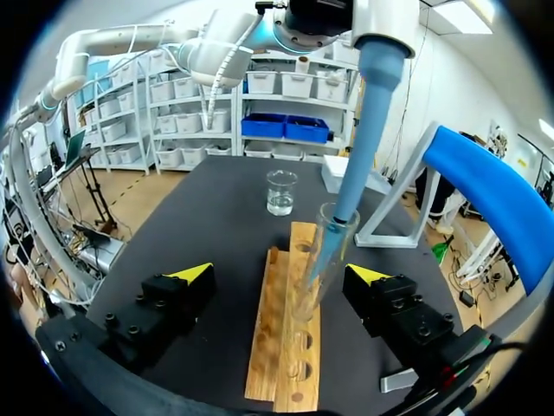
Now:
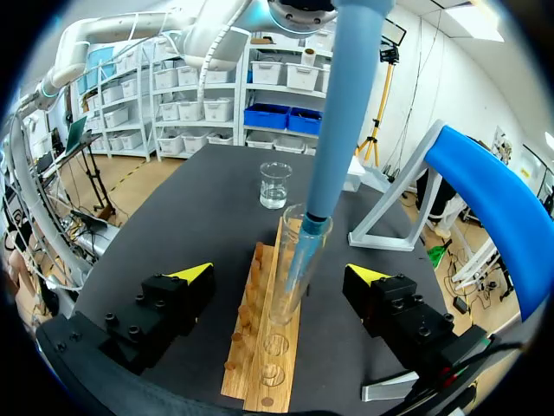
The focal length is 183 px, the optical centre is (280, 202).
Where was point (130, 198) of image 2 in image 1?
[131, 212]
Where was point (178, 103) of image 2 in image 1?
[175, 116]
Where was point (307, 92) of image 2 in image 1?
[303, 99]
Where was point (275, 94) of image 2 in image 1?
[271, 103]
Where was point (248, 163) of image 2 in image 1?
[252, 172]
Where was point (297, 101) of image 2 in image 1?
[293, 109]
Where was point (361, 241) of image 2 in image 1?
[367, 241]
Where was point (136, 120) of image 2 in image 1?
[134, 133]
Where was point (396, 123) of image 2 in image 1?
[392, 125]
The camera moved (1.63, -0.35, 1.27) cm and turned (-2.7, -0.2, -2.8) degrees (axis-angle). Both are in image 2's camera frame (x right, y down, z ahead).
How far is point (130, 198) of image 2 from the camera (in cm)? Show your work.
Match in image 1: (131, 212)
Lens distortion: too large to triangulate
Depth by eye ≈ 142.1 cm
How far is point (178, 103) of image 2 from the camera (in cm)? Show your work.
Match in image 1: (175, 116)
Lens distortion: too large to triangulate
Depth by eye ≈ 158.3 cm
